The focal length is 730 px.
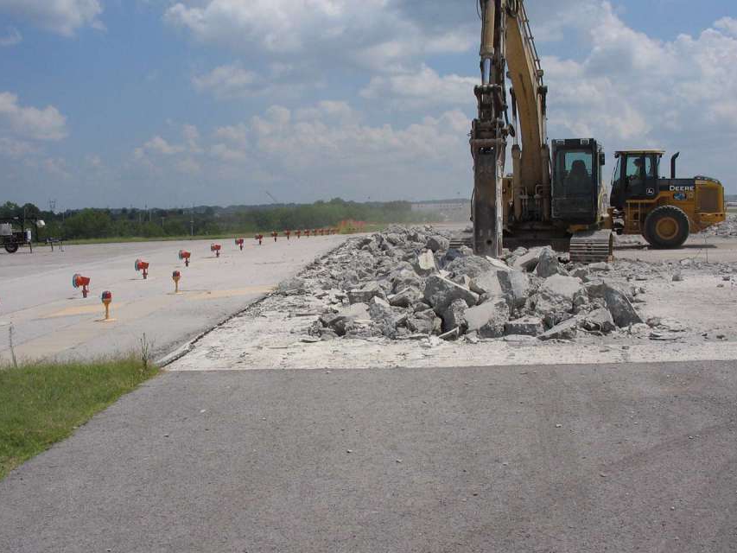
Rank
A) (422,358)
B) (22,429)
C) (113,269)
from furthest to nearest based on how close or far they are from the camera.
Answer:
(113,269) → (422,358) → (22,429)

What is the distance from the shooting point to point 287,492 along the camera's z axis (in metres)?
5.12

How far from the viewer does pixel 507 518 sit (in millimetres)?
4576

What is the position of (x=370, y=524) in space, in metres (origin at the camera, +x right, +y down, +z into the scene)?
(0.01, 1.57, 4.58)

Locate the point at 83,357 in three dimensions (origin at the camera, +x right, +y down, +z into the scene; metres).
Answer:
(-3.82, 1.08, 9.82)

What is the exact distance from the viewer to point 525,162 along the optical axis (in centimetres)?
2008

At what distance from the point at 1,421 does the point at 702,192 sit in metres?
24.8

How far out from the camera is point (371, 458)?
573cm

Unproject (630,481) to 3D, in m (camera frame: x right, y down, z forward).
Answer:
(1.83, 1.43, 5.04)

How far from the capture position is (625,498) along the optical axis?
4.77 metres

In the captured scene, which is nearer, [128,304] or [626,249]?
[128,304]

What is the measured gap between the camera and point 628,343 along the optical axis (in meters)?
9.46

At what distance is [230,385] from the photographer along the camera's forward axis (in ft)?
26.8

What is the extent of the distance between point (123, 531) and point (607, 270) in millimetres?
13215

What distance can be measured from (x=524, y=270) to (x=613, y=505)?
9775 mm

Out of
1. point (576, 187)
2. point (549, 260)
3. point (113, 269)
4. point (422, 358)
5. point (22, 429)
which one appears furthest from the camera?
point (113, 269)

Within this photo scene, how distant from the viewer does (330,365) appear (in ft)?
29.4

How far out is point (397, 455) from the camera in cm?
576

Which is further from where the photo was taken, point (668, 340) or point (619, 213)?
point (619, 213)

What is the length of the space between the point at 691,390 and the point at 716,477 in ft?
7.44

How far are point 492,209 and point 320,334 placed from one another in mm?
5802

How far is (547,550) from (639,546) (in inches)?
21.2

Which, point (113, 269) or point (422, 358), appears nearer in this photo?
point (422, 358)
